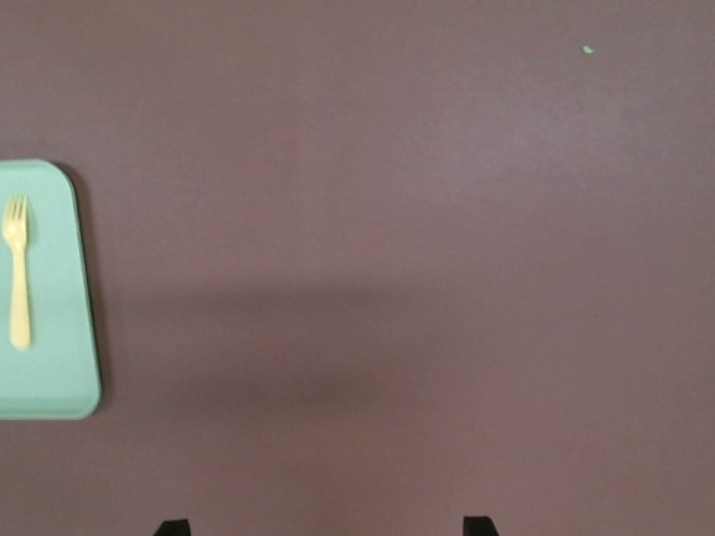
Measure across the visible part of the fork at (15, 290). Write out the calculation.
Real size: about 15.7 cm
Edge pixels: (14, 196), (17, 348)
Apparent size = sqrt((17 - 14)^2 + (348 - 196)^2) = 152 px
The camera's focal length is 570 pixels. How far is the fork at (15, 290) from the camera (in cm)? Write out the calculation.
Distance = focal length * real size / apparent size = 570 * 15.7 / 152 = 58.9 cm
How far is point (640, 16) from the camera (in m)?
0.468
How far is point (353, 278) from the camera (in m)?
0.545
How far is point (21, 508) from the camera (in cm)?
65.0
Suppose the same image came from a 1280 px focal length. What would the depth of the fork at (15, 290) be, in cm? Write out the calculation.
Distance = focal length * real size / apparent size = 1280 * 15.7 / 152 = 132.2 cm
